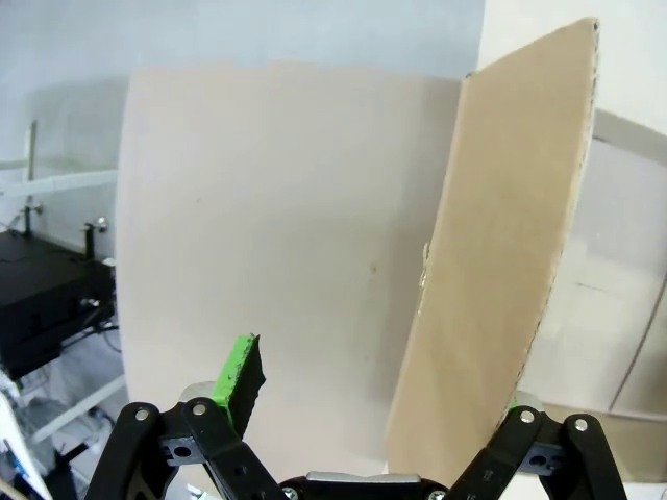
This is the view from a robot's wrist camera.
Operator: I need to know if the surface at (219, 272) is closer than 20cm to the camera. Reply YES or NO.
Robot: NO
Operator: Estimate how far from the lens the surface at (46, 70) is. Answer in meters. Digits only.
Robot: 1.406
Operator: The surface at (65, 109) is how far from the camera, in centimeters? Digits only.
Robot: 142.2
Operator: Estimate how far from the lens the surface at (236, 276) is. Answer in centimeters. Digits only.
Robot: 36.3
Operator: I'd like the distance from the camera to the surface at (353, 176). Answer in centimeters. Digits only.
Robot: 31.2
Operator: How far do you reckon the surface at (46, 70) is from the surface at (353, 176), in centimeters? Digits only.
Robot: 223.1
